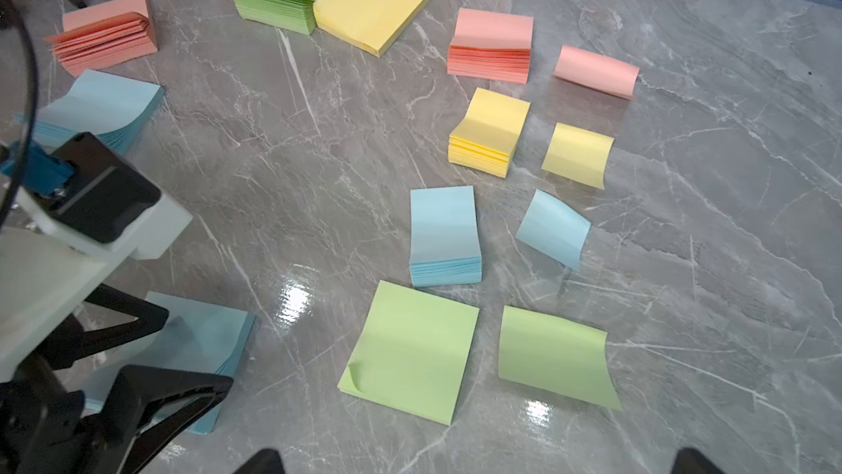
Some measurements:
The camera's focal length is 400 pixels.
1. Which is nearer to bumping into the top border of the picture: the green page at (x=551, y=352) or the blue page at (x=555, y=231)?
the blue page
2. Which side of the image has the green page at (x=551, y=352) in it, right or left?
right
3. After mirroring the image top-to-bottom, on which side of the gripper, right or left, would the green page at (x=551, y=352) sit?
right
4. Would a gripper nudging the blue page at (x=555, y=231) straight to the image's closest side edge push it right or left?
right
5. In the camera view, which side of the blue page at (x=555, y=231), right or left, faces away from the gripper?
right
